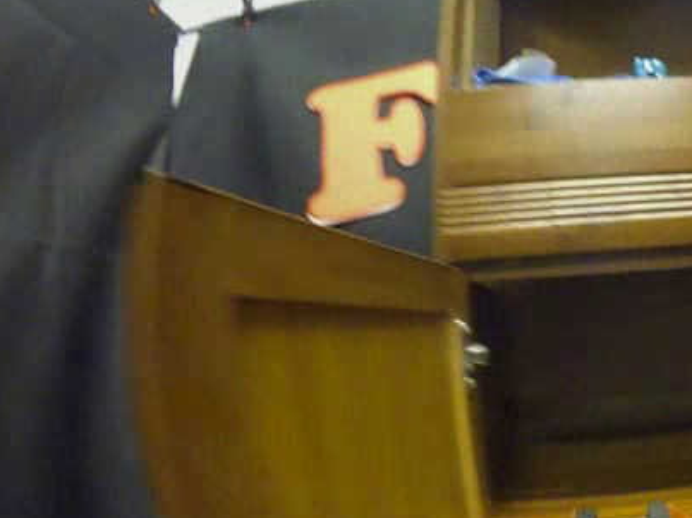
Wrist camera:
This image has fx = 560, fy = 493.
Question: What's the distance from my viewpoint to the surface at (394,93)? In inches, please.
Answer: About 39.8 inches from the camera.

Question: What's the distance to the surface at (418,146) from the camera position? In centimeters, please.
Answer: Approximately 96.3 centimeters.

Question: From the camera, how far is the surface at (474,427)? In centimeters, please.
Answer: Maybe 37.0 centimeters.

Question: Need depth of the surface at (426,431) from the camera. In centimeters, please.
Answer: It's 31.1 centimeters away.

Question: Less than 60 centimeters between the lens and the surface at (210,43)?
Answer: No

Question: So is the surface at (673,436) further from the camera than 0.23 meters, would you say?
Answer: Yes

